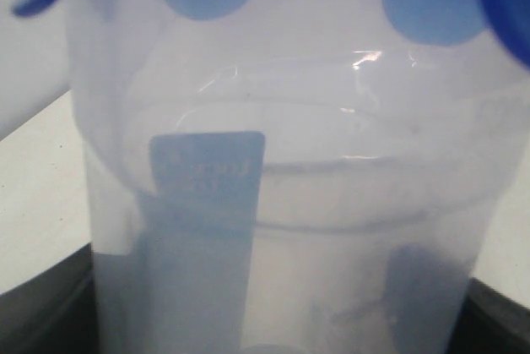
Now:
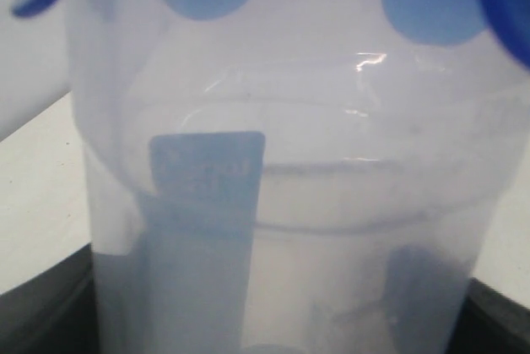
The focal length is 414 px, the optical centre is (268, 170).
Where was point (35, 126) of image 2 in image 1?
[30, 127]
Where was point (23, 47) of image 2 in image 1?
[19, 48]
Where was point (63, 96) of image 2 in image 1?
[60, 97]
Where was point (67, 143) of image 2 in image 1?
[63, 144]
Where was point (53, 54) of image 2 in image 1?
[50, 55]
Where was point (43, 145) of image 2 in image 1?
[38, 147]
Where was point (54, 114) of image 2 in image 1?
[50, 115]
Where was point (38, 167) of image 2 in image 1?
[33, 169]
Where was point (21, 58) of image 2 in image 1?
[17, 59]
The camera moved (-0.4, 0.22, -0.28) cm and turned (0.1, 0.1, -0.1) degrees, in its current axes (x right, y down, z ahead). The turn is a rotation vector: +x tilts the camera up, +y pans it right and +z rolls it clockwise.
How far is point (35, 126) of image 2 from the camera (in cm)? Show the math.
Same point in image 1: (30, 127)
Lens distortion: small
With the camera's turn undone = (30, 127) rotated by (-0.1, -0.1, 0.1) degrees = (29, 127)
Parallax in x = 29 - 35 = -6 px, too small to triangulate
Depth: about 45.9 cm
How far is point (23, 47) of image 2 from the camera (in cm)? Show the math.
Same point in image 1: (19, 48)
Lens distortion: small
With the camera's turn undone = (19, 48) rotated by (-0.1, -0.1, 0.1) degrees = (18, 48)
Parallax in x = 18 - 23 = -5 px, too small to triangulate
Depth: about 49.0 cm
